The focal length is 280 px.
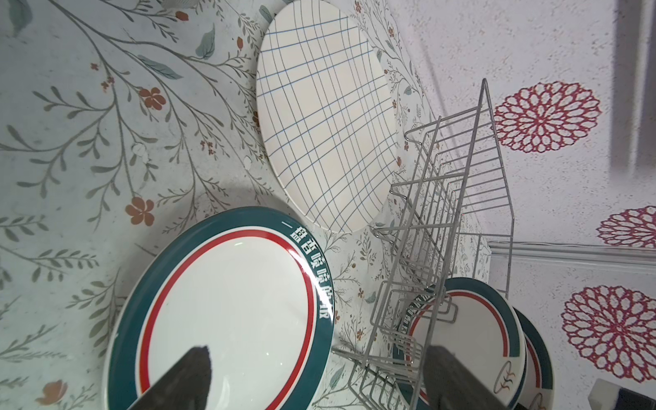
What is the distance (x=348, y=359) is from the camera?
1.091ft

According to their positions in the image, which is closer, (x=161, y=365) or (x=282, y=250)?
(x=161, y=365)

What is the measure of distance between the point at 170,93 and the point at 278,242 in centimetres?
14.1

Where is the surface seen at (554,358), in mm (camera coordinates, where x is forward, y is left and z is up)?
(734, -580, -367)

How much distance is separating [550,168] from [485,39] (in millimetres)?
341

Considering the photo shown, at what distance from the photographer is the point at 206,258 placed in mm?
210

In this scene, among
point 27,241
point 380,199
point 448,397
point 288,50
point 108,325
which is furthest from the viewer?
point 380,199

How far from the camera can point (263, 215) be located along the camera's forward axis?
0.762 feet

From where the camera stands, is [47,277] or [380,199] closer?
[47,277]

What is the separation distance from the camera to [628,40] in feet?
1.410

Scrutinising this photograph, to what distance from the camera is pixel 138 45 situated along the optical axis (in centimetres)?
18.8

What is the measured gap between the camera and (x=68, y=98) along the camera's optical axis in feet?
0.523

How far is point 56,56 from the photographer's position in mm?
156

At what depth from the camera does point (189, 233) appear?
0.184 m

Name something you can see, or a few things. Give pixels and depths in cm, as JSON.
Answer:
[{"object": "teal-rimmed plate", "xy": [223, 327], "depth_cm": 22.2}]

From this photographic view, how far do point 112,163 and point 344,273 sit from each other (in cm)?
25.8

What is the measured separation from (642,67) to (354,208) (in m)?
0.504

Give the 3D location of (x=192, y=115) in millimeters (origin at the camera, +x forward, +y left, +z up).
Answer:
(214, 107, 66)
